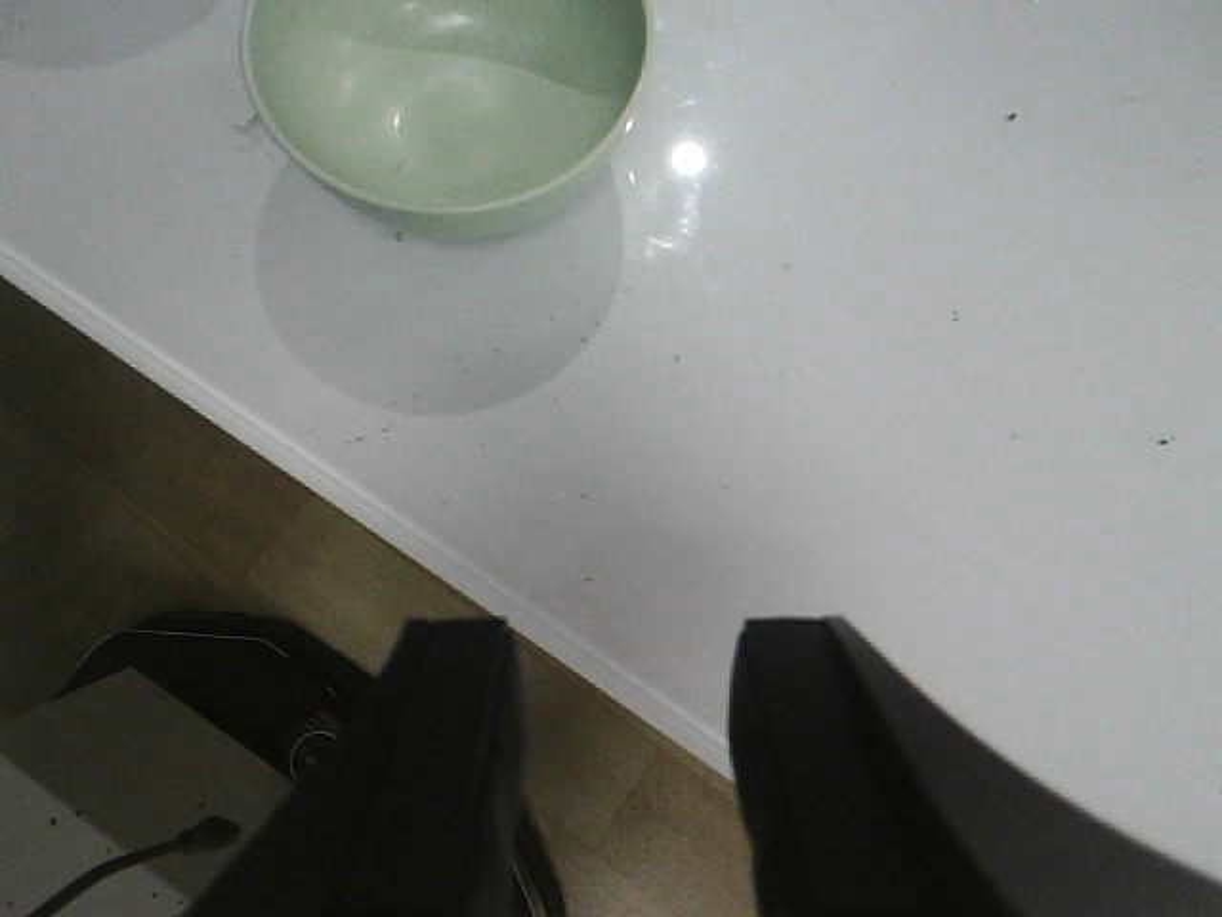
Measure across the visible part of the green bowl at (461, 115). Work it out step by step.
Real span ≈ 12.3 cm
Edges: (262, 118), (627, 118)
Apparent span = 627 - 262 = 365 px
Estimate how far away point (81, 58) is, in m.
0.37
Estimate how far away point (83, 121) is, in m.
0.37
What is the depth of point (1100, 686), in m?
0.32
